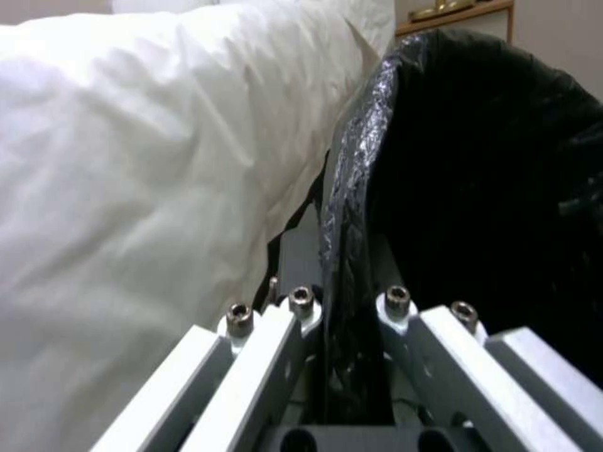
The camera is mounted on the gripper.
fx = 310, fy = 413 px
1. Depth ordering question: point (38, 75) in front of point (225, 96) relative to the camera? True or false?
true
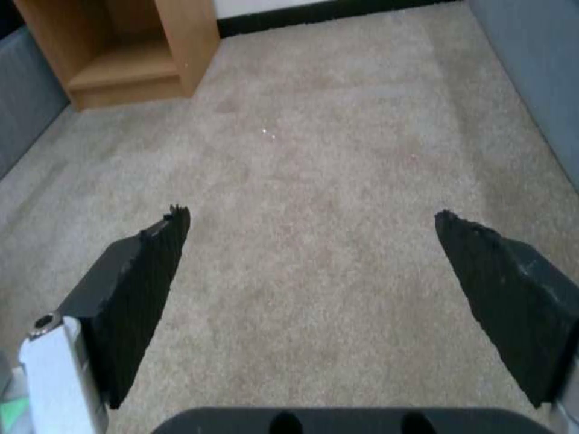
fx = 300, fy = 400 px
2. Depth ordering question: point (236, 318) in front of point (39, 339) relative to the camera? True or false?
false
